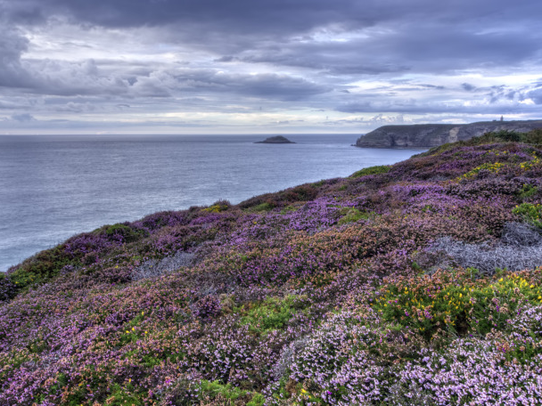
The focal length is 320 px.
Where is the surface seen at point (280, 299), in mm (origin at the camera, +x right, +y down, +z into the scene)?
(238, 2409, 8029)

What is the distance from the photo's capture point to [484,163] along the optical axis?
66.5 feet

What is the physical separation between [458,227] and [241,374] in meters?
7.99

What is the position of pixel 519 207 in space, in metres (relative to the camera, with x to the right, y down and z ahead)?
(8.44, 0.18, 10.91)

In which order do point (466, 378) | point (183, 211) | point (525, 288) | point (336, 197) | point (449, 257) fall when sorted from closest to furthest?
point (466, 378) < point (525, 288) < point (449, 257) < point (336, 197) < point (183, 211)

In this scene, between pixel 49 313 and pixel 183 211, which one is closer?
pixel 49 313

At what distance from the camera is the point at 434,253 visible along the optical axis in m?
8.19

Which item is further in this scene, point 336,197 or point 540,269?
point 336,197

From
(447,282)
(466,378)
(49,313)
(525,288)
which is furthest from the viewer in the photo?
(49,313)

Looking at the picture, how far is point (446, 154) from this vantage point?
91.7 ft

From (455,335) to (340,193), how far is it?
17581 millimetres

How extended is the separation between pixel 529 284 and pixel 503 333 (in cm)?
167

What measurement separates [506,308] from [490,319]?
30 centimetres

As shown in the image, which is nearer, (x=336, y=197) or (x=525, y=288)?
(x=525, y=288)

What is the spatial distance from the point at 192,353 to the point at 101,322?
3.75 metres

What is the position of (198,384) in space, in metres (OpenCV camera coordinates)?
(-1.21, 3.03, 5.39)

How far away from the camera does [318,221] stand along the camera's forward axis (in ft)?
48.5

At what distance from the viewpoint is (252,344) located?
6.38 m

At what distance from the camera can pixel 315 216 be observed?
15697mm

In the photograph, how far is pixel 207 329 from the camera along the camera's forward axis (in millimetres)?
7238

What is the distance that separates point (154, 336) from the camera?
23.5ft

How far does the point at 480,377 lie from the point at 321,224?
1052 centimetres

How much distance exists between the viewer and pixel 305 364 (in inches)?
206
